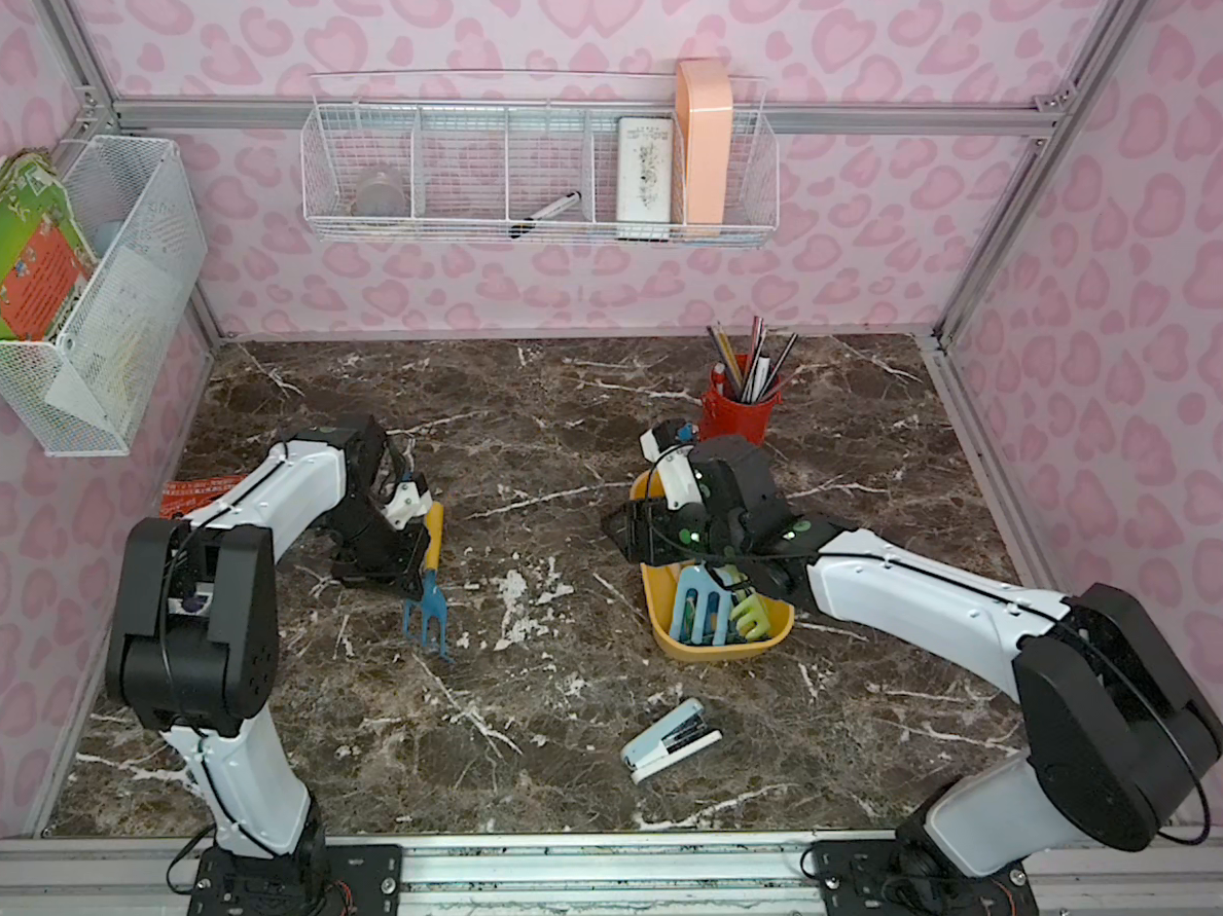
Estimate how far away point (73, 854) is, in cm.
78.3
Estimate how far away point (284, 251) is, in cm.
115.3
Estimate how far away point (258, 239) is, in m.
1.135
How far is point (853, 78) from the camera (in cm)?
96.2
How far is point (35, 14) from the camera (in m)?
0.849
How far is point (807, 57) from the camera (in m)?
0.940
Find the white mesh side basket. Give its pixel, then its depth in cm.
(99, 388), 72.8 cm
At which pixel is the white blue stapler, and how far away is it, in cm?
(673, 740), 81.9 cm
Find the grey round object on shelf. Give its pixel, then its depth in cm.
(379, 198), 98.1 cm
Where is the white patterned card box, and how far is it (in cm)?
(644, 145), 93.2 cm
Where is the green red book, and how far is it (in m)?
(19, 264), 0.734 m
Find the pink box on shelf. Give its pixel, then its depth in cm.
(705, 89), 83.1 cm
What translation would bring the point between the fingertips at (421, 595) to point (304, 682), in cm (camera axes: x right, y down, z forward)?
-13.0, 9.4, -2.3
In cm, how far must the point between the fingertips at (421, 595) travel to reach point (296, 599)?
16.7
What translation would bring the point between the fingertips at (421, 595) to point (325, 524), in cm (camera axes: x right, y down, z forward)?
-7.5, -10.6, -13.6
